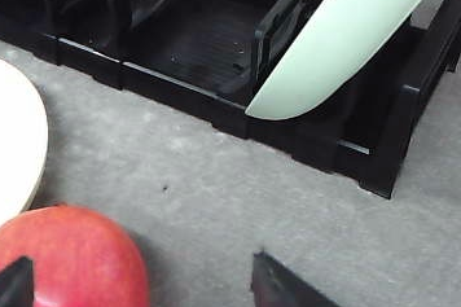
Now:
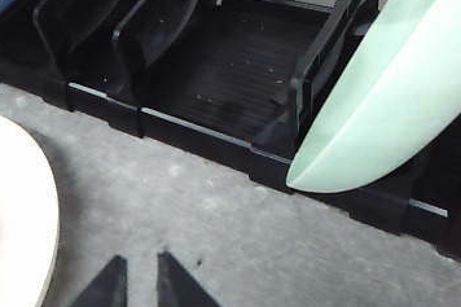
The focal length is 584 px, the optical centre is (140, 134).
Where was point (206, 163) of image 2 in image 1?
[175, 113]
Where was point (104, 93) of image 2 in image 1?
[91, 48]
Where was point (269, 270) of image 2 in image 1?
[223, 195]
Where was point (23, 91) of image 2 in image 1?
[14, 46]
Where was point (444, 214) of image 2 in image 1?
[366, 152]
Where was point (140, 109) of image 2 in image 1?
[122, 63]
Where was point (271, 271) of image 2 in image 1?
[224, 196]
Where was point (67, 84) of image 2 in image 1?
[58, 40]
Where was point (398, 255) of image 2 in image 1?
[328, 188]
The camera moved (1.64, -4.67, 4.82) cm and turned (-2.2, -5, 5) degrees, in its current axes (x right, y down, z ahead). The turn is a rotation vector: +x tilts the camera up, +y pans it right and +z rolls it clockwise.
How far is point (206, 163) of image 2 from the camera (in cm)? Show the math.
Match in image 1: (175, 113)
Lens distortion: small
Without the rotation = (175, 113) rotated by (2.2, 5, -5) degrees = (224, 85)
Disparity in y = 85 - 163 = -78 px
Pixels from centre = 85 - 134 = -49 px
Depth = (focal length * move down - pixels from centre * move ahead) / disparity = (584 * (-4.67) - (-49) * 4.82) / (-78) = (-2727.28 - (-236.18)) / (-78) = -2491.1 / (-78) = 31.9 cm
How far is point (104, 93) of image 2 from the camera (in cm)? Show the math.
Match in image 1: (91, 48)
Lens distortion: small
Without the rotation = (91, 48) rotated by (2.2, 5, -5) degrees = (134, 28)
Disparity in y = 28 - 93 = -65 px
Pixels from centre = 28 - 134 = -106 px
Depth = (focal length * move down - pixels from centre * move ahead) / disparity = (584 * (-4.67) - (-106) * 4.82) / (-65) = (-2727.28 - (-510.92)) / (-65) = -2216.36 / (-65) = 34.1 cm
